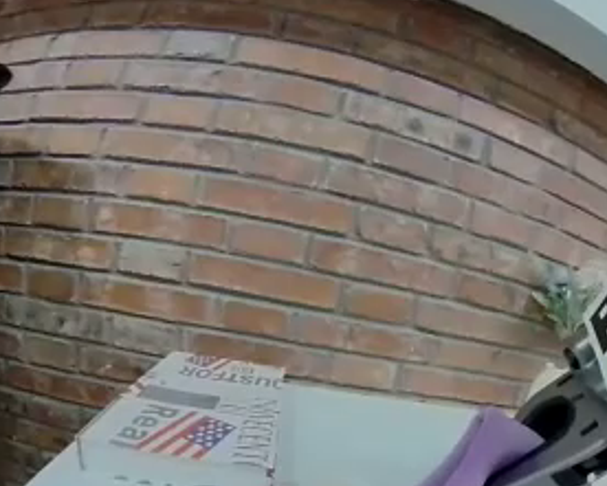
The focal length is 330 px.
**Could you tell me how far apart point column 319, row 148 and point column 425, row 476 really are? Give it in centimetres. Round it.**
Roughly 48 cm in a straight line.

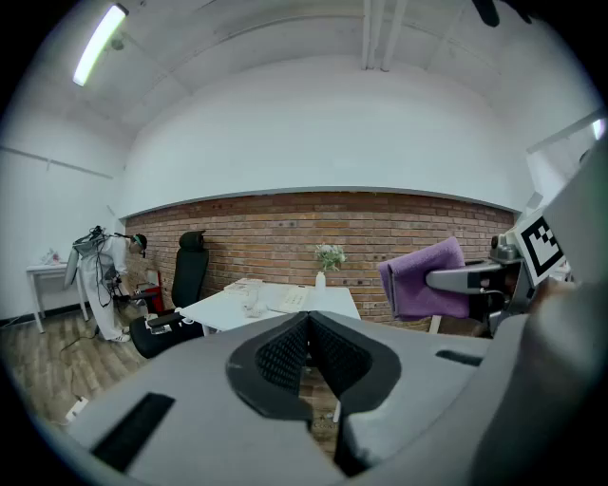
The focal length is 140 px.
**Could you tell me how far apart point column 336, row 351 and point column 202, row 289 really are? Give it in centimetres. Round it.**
Roughly 152 cm in a straight line.

